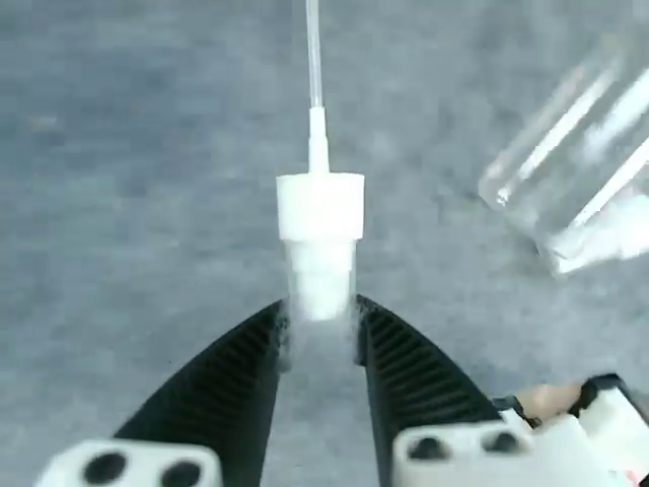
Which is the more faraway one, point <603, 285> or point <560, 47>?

Point <603, 285>

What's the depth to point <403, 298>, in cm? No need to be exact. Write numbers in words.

Twenty centimetres

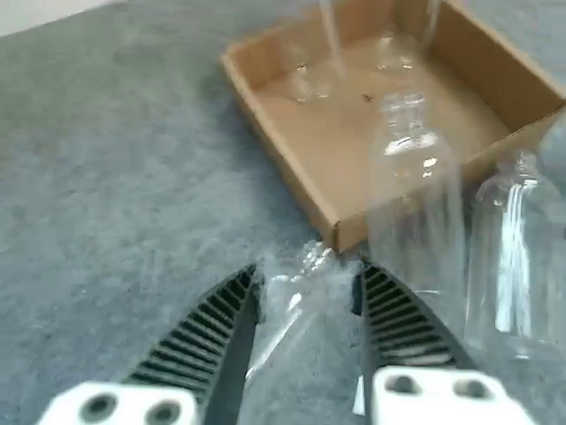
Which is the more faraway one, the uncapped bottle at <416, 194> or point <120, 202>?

Point <120, 202>

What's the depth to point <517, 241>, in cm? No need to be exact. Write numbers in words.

Twenty-three centimetres

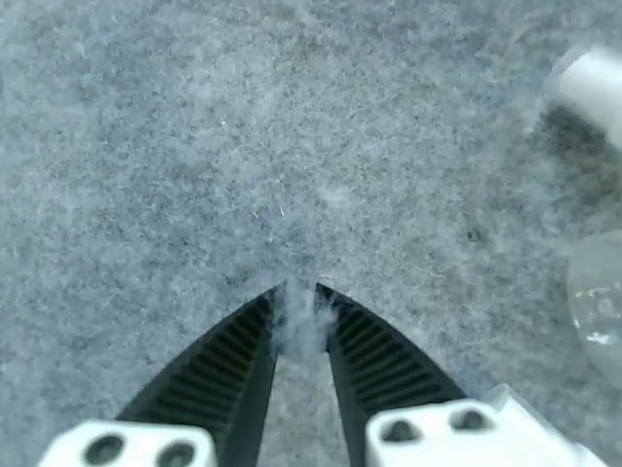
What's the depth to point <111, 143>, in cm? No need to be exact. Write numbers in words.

Sixteen centimetres

